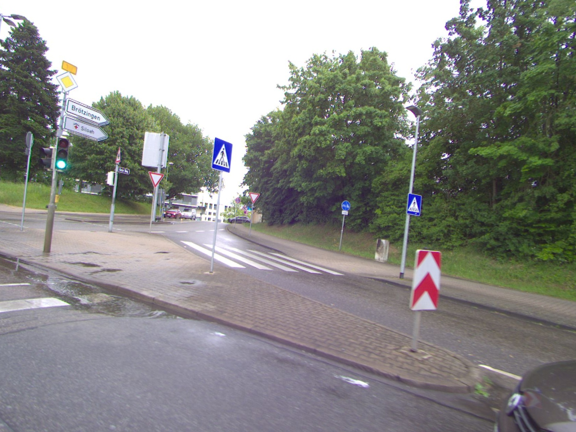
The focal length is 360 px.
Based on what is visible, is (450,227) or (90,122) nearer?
(90,122)

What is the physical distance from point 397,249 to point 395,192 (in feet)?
11.5

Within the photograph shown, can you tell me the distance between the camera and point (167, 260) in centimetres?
1058

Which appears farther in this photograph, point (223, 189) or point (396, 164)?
point (223, 189)

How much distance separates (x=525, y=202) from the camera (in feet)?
52.8

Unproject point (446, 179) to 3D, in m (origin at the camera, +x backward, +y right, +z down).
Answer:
(-22.47, 9.71, -2.16)

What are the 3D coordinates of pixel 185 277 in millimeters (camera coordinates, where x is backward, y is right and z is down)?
(-8068, -2375, 1357)

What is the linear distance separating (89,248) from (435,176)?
64.4 ft

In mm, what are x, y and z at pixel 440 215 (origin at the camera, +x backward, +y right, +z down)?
(-19828, 8311, 1)

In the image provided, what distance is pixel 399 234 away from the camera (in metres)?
21.8

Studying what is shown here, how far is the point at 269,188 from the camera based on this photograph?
1408 inches

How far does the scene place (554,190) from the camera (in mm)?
15121

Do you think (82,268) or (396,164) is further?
(396,164)

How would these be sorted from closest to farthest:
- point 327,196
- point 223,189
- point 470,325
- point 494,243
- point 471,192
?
point 470,325
point 494,243
point 471,192
point 327,196
point 223,189

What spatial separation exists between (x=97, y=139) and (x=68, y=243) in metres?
3.61

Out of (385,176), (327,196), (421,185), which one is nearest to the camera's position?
(421,185)

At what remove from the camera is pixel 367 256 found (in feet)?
66.8

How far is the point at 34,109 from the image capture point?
4117 centimetres

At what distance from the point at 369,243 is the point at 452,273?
7.10 metres

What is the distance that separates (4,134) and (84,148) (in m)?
7.80

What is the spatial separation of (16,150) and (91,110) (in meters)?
39.2

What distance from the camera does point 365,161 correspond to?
2300 cm

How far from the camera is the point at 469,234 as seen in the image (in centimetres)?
1888
